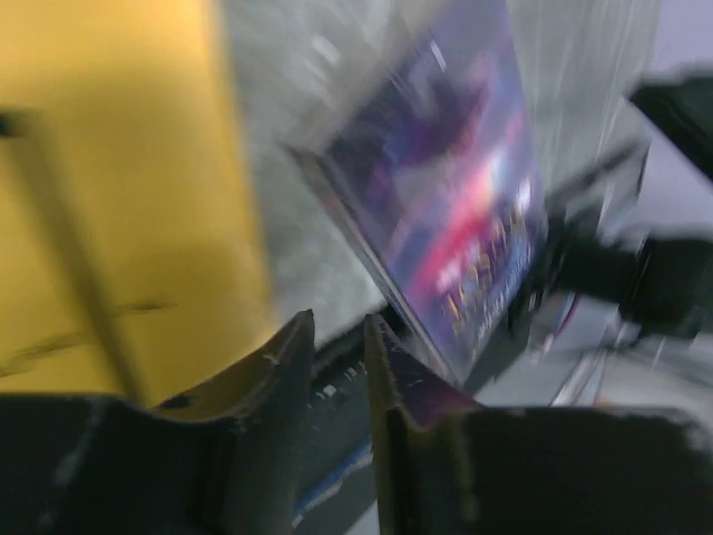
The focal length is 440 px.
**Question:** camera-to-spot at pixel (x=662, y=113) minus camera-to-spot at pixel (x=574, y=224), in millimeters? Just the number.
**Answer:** -187

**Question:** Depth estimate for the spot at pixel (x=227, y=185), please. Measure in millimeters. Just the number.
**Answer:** 148

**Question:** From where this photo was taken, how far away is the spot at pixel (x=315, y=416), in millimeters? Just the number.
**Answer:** 234

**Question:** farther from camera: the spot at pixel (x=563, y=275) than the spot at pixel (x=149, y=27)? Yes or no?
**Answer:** Yes.

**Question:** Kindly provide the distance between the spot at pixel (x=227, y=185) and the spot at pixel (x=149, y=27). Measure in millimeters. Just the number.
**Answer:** 50

